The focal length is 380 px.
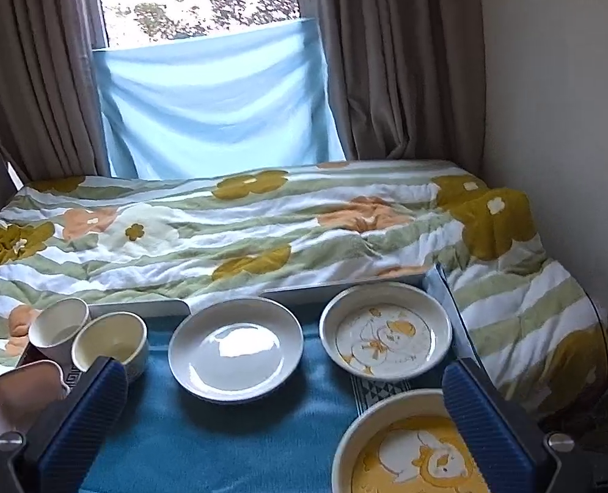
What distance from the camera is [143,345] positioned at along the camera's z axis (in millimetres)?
443

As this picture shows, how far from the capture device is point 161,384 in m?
0.455

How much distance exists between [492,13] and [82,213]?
1.834 metres

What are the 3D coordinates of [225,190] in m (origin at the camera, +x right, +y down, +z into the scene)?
(-0.275, -0.197, 1.294)

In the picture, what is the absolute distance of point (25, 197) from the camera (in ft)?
4.147

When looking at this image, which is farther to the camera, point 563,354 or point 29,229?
point 29,229

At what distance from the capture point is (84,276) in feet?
3.214

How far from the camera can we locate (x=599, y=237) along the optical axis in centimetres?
86.8

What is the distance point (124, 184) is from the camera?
148.9cm

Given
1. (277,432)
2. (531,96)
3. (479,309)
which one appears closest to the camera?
(277,432)

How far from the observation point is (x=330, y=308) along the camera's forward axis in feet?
1.694

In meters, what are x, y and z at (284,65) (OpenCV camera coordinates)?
(-0.079, -0.810, 1.545)

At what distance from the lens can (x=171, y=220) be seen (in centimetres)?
115.4

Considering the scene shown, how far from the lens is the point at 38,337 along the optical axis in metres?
0.468

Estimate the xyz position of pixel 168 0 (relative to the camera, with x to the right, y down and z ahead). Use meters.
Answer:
(-0.609, -1.148, 1.391)

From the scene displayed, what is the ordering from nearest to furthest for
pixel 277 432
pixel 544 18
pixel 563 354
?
pixel 277 432 → pixel 563 354 → pixel 544 18

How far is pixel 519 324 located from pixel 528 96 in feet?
2.974

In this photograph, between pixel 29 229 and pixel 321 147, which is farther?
pixel 321 147

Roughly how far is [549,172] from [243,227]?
1.064m

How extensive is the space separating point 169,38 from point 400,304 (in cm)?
159.9

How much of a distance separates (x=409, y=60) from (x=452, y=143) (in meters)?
0.423

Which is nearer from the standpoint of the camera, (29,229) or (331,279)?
(331,279)

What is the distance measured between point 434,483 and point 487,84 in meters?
1.584
